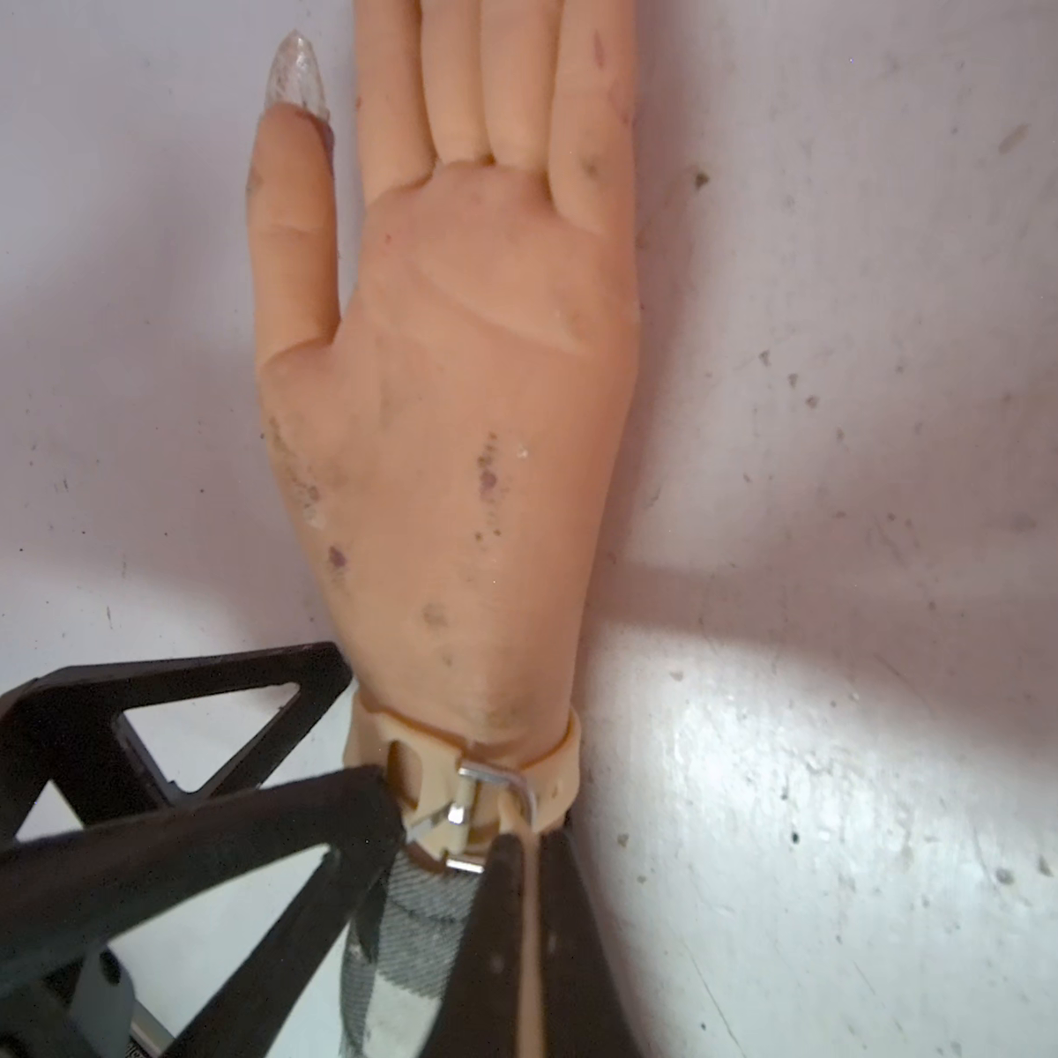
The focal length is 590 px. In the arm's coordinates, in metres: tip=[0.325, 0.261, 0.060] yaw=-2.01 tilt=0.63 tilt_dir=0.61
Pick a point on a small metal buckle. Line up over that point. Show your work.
Small metal buckle: pixel (467, 792)
Spot straight below the gripper: (666, 735)
Error right in the picture ≈ -0.029 m
Error up in the picture ≈ -0.004 m
Picture right, in the arm's axes = (cos(yaw), sin(yaw)) = (cos(-2.01), sin(-2.01)) = (-0.425, -0.905)
Picture up, in the arm's axes = (-sin(yaw), cos(yaw)) = (0.905, -0.425)
Move = error right × picture right + error up × picture up = -0.029 × (-0.425, -0.905) + (-0.004) × (0.905, -0.425) = (0.009, 0.028) m
Goal = tip + move = (0.325, 0.261) + (0.009, 0.028) = (0.334, 0.289) m
Distance to move = √(0.009² + 0.028²) = 0.029 m
Lined up to begin with (within 0.02 m)? 0.029 ≥ 0.02, so no
